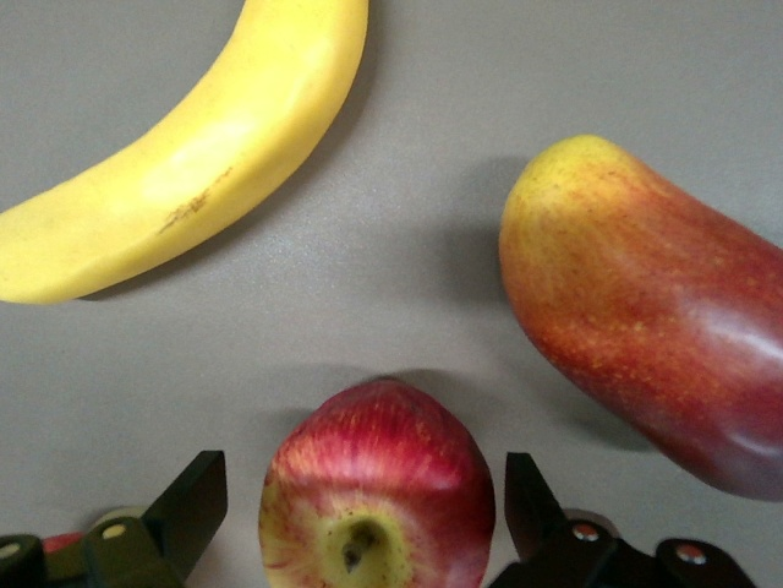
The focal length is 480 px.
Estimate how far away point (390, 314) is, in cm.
18.2
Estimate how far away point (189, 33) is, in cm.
18.1
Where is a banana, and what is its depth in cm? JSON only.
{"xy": [262, 107], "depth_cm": 14.2}
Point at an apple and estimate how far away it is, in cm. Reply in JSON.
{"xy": [379, 495], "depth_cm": 12.2}
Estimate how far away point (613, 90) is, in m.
0.165
